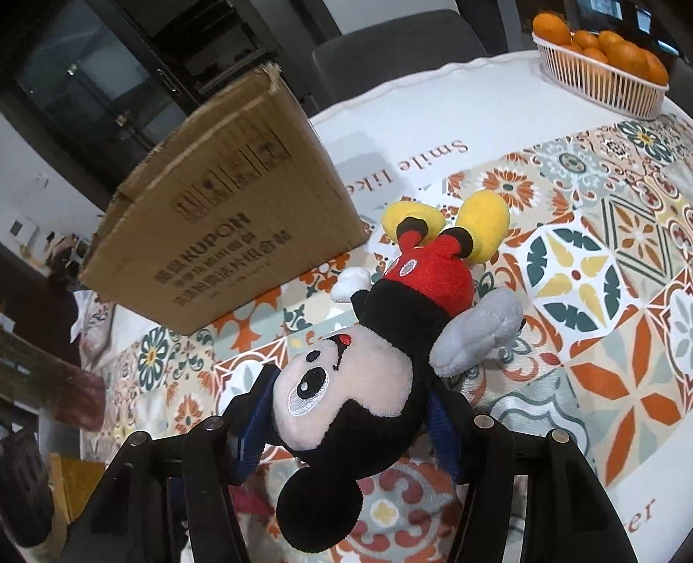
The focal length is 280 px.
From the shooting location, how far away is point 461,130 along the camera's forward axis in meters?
0.267

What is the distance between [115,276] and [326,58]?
50.1 centimetres

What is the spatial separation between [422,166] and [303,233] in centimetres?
14.6

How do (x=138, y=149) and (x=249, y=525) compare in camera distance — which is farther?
(x=138, y=149)

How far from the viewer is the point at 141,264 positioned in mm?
176

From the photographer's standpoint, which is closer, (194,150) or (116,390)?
(194,150)

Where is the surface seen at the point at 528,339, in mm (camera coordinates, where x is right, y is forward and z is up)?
(117, 147, -35)

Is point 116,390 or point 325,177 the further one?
point 116,390

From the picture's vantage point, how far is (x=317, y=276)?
24.2 cm

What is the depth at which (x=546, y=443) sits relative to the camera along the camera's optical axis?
0.059 m

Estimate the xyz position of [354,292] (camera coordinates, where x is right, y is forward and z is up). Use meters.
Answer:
(0.004, 0.149, -0.006)

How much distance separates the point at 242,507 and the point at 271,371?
155 mm

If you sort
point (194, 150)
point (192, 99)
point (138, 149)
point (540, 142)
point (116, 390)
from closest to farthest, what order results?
point (194, 150)
point (540, 142)
point (116, 390)
point (192, 99)
point (138, 149)

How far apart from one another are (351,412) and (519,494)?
0.425ft

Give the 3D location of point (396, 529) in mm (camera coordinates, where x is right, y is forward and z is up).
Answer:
(31, 119, -154)

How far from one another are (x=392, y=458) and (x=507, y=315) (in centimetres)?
6.8

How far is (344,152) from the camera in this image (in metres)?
0.328

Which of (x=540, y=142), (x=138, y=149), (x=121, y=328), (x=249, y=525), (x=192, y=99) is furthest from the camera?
(x=138, y=149)

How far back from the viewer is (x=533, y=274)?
165 millimetres

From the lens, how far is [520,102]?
0.258m

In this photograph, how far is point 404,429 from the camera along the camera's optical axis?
0.295 feet

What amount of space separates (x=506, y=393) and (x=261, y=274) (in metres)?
0.207

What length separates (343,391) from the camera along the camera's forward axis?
90 mm
